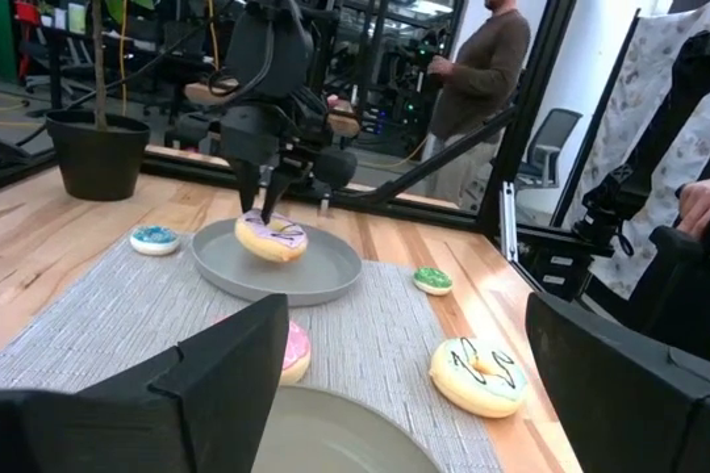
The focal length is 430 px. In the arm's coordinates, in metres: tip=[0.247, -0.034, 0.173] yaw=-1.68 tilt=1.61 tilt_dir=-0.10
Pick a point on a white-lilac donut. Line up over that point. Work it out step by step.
White-lilac donut: pixel (274, 241)
Spot straight below the gripper: below the picture
Error right in the picture ≈ -0.093 m
Error up in the picture ≈ 0.334 m
Picture right, in the arm's axes = (cos(yaw), sin(yaw)) = (cos(-1.68), sin(-1.68)) = (-0.109, -0.994)
Picture up, in the arm's axes = (-sin(yaw), cos(yaw)) = (0.994, -0.109)
Move = error right · picture right + error up · picture up = -0.093 · (-0.109, -0.994) + 0.334 · (0.994, -0.109) = (0.342, 0.056) m
New position = tip + move = (0.247, -0.034) + (0.342, 0.056) = (0.589, 0.022) m
Length of the move = √(0.342² + 0.056²) = 0.347 m
Lined up to begin with (within 0.02 m)? 0.347 ≥ 0.02, so no
